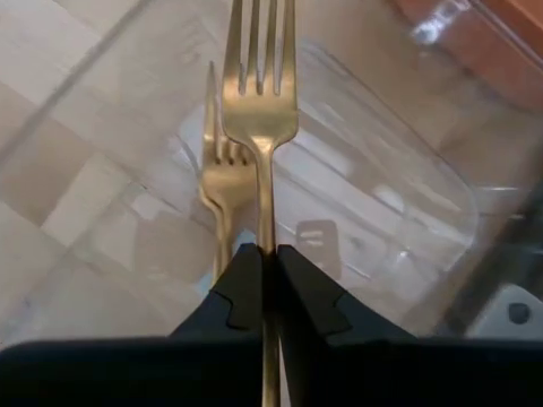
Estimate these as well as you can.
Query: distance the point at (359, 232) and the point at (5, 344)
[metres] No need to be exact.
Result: 0.18
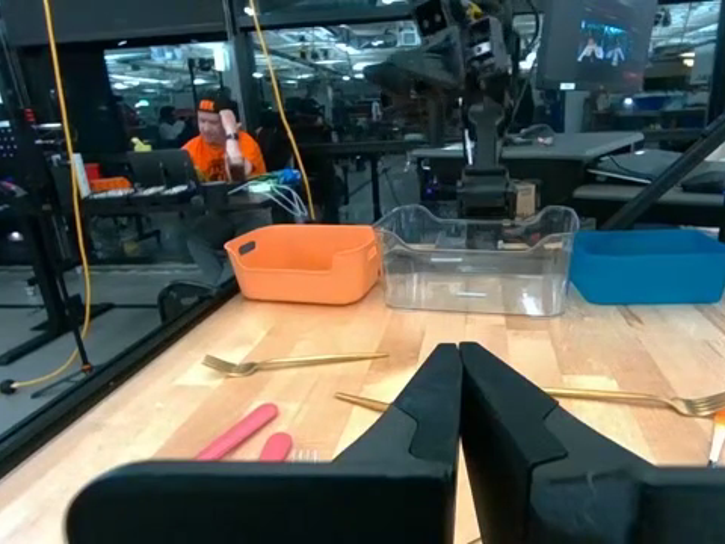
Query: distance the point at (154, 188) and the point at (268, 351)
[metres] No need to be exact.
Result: 1.99
